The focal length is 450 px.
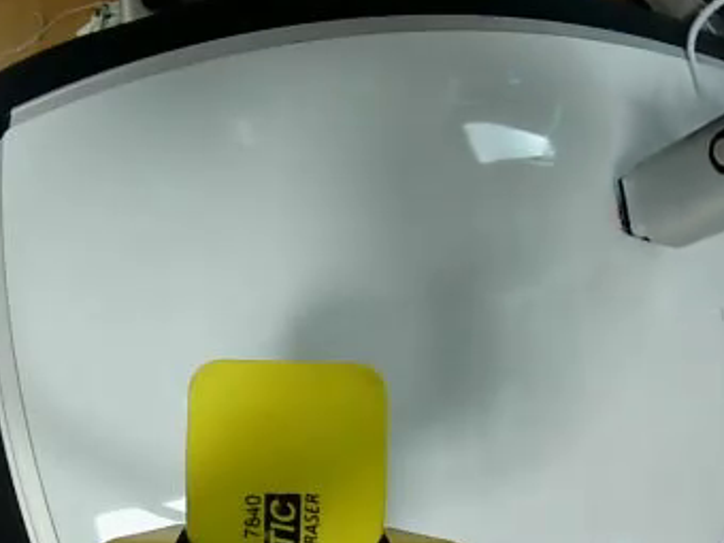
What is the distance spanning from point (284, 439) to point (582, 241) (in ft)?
0.70

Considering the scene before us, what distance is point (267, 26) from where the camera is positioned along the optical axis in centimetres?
24.7

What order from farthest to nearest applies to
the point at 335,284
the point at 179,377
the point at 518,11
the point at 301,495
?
the point at 518,11
the point at 335,284
the point at 179,377
the point at 301,495

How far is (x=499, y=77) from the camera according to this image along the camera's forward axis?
0.26 m

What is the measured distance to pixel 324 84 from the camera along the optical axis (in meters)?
0.24

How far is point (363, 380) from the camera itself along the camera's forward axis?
0.326 feet

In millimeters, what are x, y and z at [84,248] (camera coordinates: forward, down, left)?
(190, -16, 134)

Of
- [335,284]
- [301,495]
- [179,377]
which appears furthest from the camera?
[335,284]

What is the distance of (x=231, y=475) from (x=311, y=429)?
0.067 ft

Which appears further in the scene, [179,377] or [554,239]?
[554,239]

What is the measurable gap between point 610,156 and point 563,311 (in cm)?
12.1

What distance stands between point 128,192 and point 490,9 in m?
0.28

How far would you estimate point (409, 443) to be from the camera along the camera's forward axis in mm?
191

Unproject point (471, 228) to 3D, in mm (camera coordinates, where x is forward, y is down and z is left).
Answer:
(225, -23, -56)

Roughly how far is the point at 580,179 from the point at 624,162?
2.04 inches

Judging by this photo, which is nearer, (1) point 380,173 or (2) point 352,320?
(2) point 352,320

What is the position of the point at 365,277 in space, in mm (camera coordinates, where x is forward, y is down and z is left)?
(209, 3, -2)

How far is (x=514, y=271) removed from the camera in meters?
0.22

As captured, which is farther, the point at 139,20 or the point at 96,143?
the point at 139,20

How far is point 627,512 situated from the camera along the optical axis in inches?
7.90

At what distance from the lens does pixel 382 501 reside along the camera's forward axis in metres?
0.09

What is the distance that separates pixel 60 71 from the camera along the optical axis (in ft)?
0.72

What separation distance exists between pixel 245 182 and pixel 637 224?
0.23m
